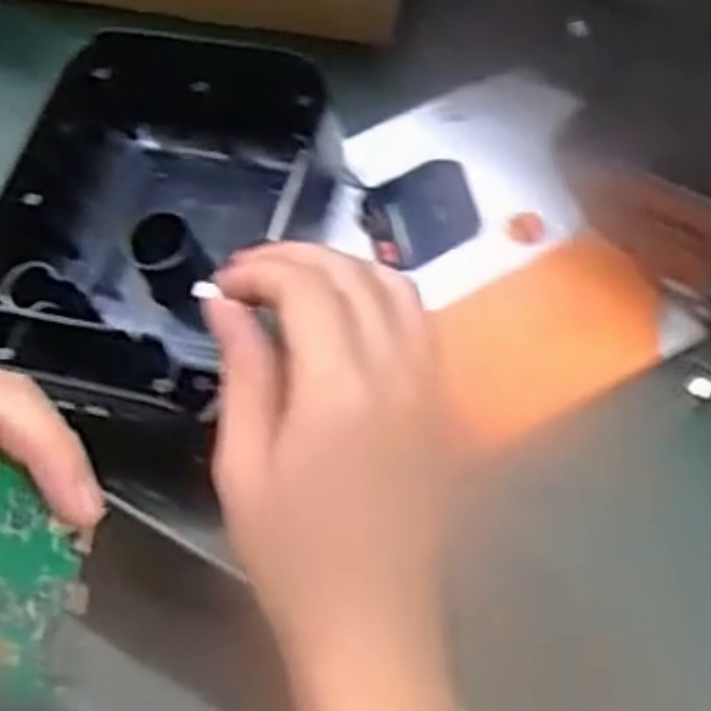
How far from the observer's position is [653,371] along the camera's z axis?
0.430 metres

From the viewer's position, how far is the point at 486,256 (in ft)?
1.499

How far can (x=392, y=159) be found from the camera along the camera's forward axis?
1.607ft

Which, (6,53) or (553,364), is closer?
(553,364)

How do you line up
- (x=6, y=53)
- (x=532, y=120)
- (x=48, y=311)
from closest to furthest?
(x=48, y=311) → (x=532, y=120) → (x=6, y=53)

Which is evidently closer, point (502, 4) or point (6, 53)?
point (502, 4)

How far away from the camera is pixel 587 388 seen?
433 mm

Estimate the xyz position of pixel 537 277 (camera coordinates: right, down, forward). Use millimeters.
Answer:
(75, -32, 448)

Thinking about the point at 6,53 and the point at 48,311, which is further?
the point at 6,53

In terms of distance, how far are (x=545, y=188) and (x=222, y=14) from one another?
18.4cm

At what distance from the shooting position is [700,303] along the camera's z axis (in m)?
0.435

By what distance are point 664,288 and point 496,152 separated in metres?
0.094

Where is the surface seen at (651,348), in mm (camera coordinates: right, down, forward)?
(118, -3, 436)

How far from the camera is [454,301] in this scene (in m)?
0.455

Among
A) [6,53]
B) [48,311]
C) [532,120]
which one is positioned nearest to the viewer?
[48,311]

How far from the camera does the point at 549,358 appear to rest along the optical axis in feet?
1.431

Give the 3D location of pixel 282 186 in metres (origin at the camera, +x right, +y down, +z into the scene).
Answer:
(-0.032, -0.074, 0.477)

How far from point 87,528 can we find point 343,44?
11.63 inches

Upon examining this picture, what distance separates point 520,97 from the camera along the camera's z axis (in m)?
0.476

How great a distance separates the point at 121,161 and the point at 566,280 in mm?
204

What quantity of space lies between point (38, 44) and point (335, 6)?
152 mm

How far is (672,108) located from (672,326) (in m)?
0.094

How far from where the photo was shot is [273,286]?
35.1 centimetres
